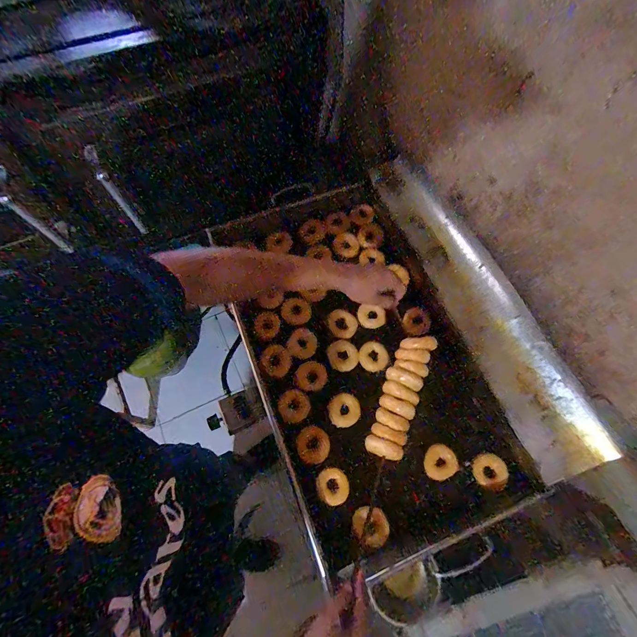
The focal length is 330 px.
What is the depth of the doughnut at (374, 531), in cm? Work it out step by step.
Endpoints: (368, 506), (368, 548)
True span: about 8.5 cm
Apparent span = 548 - 506 = 42 px
Depth = focal length * true span / apparent span = 330 * 8.5 / 42 = 66.8 cm
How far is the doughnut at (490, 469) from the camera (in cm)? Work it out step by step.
Endpoints: (471, 471), (509, 471)
True span: about 8.2 cm
Apparent span = 509 - 471 = 38 px
Depth = focal length * true span / apparent span = 330 * 8.2 / 38 = 71.2 cm
